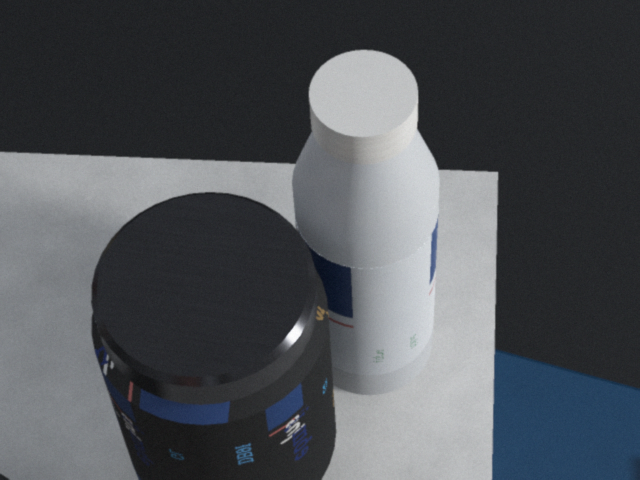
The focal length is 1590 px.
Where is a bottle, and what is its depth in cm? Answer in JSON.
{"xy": [370, 219], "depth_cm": 45.7}
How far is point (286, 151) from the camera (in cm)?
106.8
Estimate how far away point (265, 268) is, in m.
0.452
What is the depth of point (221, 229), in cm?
46.0
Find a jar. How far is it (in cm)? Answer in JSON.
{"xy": [215, 342], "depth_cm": 44.0}
